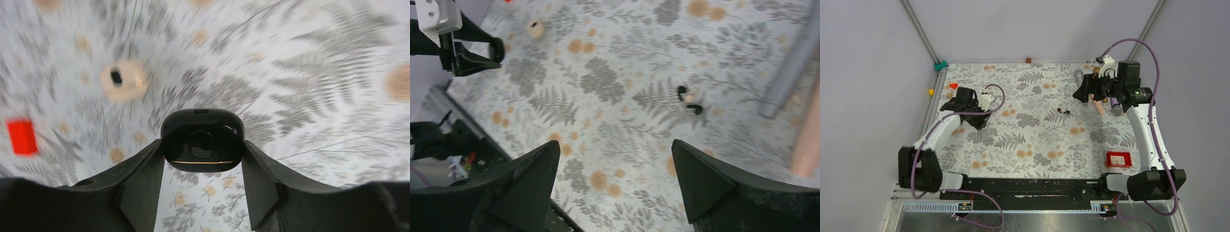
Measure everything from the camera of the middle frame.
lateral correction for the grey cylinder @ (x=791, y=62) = right
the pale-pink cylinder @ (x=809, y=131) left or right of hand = right
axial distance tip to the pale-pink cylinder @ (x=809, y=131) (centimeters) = 10.2
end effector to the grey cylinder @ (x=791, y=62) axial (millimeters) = 196
